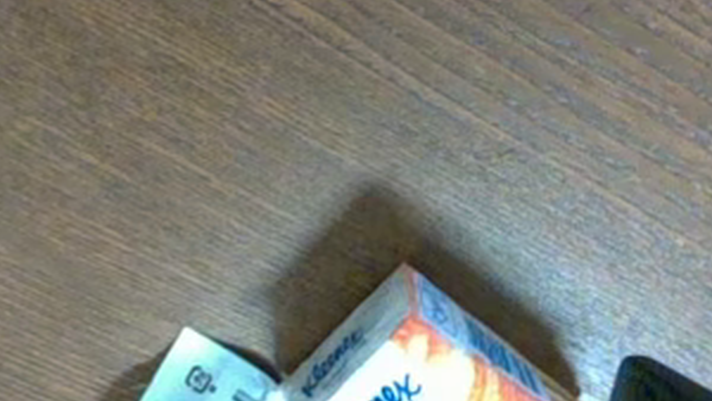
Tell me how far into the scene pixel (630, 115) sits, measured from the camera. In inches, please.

8.1 in

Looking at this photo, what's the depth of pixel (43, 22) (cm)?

17.9 cm

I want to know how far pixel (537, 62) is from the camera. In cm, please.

19.7 cm

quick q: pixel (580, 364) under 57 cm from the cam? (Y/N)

Y

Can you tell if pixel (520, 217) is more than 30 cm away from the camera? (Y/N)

N

